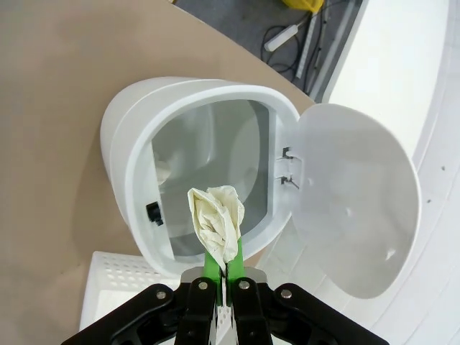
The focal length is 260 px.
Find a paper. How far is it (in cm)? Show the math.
Position in the image: (216, 208)
Edges: (212, 187), (228, 261)
Size in pixels = sqrt((228 - 212)**2 + (261 - 187)**2) = 76 px
Actual size ~ 3.7 cm
Depth = focal length * actual size / size in pixels = 260 * 3.7 / 76 = 12.7 cm
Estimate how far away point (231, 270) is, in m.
0.112
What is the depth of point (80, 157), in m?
0.228
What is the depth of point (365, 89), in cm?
46.4
